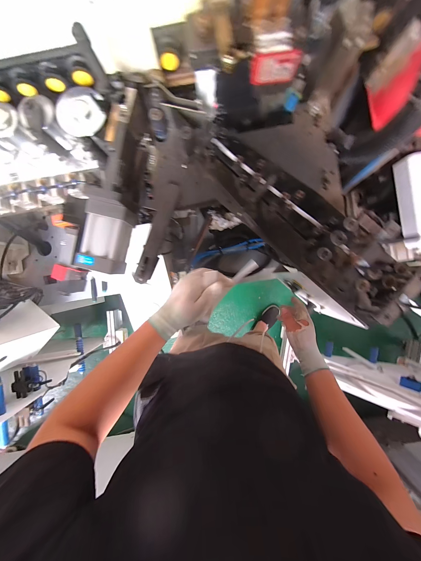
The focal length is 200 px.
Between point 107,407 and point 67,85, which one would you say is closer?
point 107,407

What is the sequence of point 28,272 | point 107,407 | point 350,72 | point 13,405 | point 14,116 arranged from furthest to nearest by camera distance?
point 28,272
point 13,405
point 350,72
point 14,116
point 107,407

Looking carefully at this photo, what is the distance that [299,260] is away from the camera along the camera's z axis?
443 millimetres

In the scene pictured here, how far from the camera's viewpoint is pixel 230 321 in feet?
4.606

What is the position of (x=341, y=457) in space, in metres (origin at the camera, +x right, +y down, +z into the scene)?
(0.224, 0.302, 0.346)

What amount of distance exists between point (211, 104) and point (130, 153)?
20.3 centimetres

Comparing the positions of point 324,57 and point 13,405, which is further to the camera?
point 13,405

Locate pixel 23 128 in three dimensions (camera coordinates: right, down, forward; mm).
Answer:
(-374, -305, 408)

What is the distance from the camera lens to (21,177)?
489mm

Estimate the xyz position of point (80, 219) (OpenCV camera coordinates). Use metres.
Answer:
(-0.256, -0.120, 0.403)

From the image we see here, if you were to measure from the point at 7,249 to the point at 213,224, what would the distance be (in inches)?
29.98

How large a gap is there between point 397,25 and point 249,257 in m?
0.589

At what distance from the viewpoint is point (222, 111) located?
1.487 feet

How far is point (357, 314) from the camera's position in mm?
457

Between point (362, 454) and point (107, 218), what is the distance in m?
0.622

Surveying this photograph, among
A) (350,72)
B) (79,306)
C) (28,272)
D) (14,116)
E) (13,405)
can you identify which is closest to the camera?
(14,116)

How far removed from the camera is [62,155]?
45.8 cm

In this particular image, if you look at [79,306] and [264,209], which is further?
[79,306]

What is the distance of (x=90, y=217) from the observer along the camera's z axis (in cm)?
40.3

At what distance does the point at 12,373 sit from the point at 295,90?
3.563ft

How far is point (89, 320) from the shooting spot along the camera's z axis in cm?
133.2

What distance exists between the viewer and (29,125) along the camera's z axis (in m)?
0.395

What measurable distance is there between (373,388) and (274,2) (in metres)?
1.232
